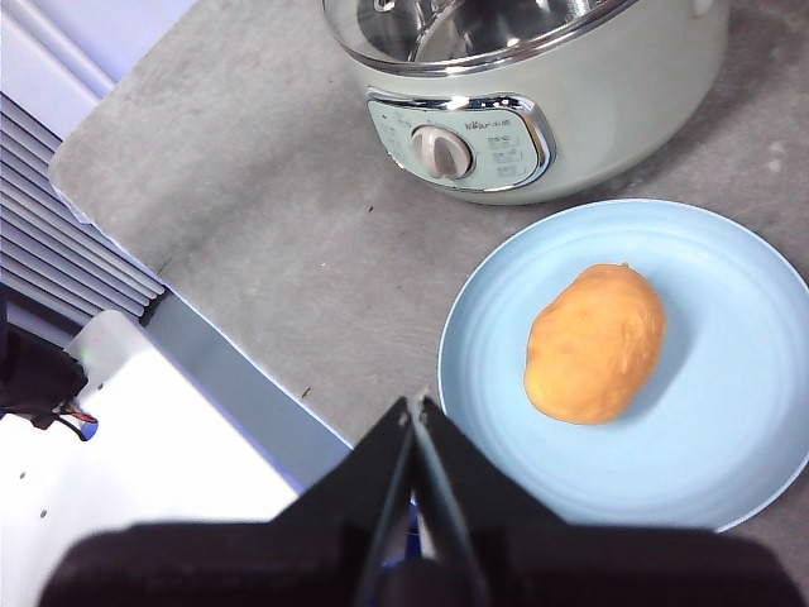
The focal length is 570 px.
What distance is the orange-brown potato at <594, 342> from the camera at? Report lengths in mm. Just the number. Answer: 282
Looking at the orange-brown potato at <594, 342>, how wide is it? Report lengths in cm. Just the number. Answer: 6.2
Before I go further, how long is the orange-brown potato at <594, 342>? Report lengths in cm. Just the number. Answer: 8.9
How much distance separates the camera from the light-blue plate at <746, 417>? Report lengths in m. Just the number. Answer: 0.292
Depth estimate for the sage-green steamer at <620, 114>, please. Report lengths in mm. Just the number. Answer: 322
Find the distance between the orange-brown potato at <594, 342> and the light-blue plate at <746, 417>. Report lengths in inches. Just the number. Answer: 3.5
